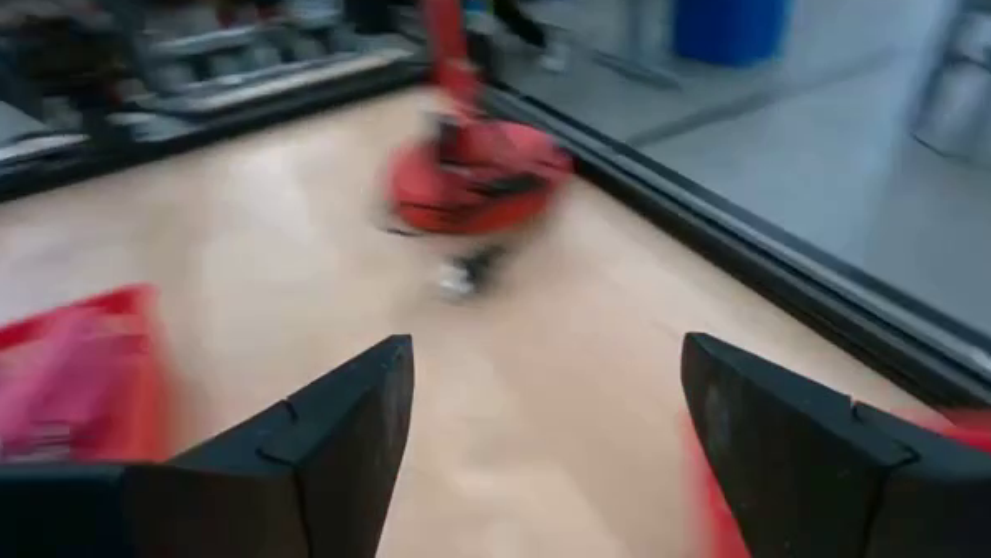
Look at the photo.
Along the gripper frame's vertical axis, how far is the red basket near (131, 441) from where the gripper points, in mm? Down by 93 millimeters.
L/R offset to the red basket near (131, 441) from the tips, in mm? Left by 163 millimeters.
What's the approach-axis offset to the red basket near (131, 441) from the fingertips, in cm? 8.6 centimeters.
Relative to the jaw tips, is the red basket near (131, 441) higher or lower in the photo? Lower.
